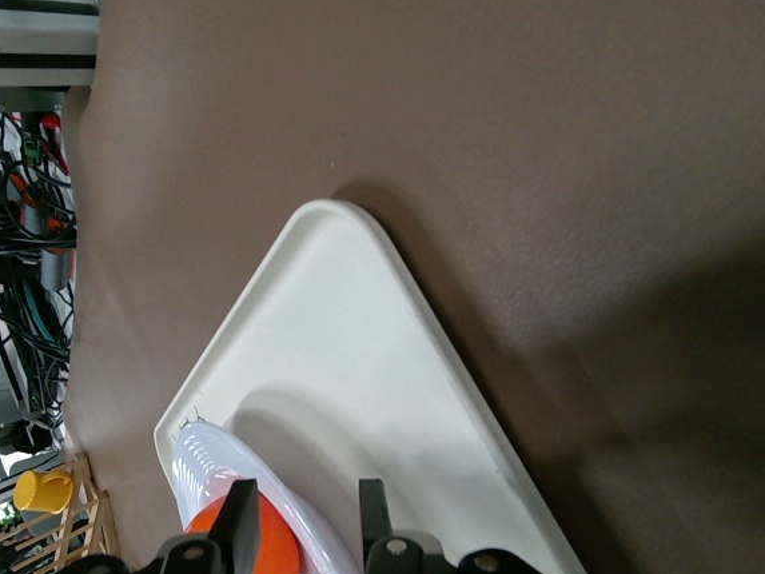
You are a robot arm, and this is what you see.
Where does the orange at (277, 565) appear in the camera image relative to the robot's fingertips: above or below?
below
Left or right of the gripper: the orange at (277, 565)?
left
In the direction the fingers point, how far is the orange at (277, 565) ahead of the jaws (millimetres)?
101
